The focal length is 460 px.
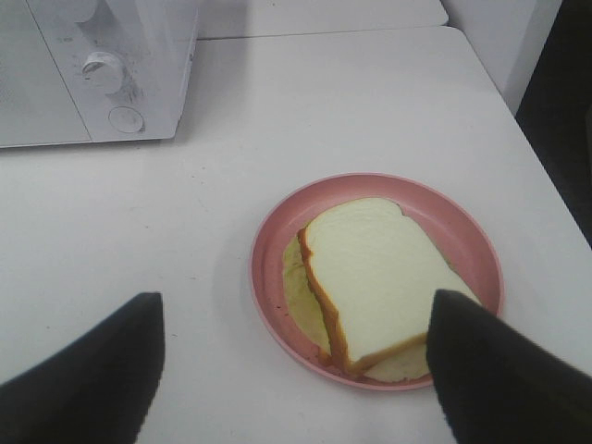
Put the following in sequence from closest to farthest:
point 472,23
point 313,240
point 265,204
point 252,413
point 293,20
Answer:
point 252,413, point 313,240, point 265,204, point 472,23, point 293,20

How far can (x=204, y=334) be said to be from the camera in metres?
0.384

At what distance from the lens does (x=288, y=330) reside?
372 mm

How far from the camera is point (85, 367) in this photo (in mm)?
80

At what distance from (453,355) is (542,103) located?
72.18 inches

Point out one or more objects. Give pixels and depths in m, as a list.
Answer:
- sandwich (376,277): 0.352 m
- pink plate (278,243): 0.425 m

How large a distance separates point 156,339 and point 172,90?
0.446m

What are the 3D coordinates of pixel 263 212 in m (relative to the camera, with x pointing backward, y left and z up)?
(-0.469, 0.034, -0.008)

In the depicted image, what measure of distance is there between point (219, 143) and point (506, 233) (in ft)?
1.055

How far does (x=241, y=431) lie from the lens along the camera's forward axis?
0.333 meters

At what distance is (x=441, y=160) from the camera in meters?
0.511

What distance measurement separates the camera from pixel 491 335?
93mm

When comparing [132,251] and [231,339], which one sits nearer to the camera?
[231,339]

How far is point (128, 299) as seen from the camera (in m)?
0.409

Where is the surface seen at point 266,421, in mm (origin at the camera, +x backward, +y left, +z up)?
(-337, 21, -157)

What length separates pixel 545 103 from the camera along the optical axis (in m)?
1.679

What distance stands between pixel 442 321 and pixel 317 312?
0.258 metres
